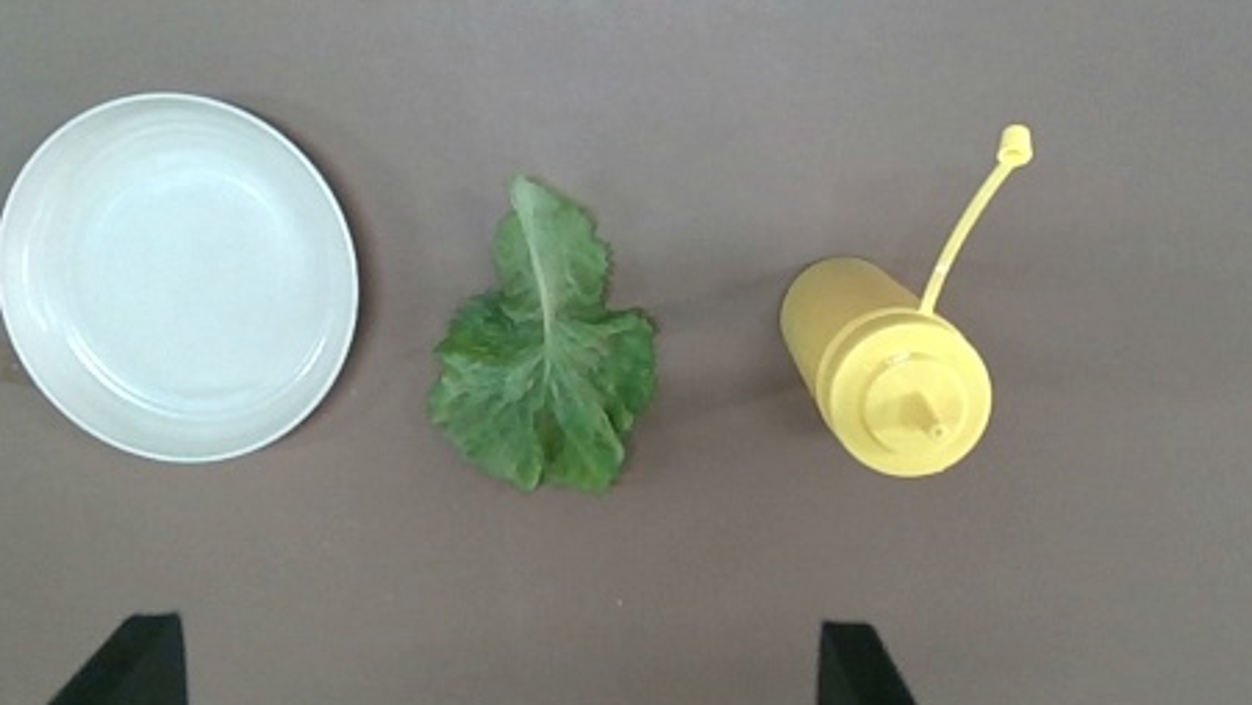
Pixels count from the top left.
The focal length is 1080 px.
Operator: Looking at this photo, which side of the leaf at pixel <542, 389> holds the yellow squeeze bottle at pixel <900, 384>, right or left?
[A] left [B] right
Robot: [B] right
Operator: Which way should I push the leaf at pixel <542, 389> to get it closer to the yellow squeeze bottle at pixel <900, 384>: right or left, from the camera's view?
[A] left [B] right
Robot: [B] right
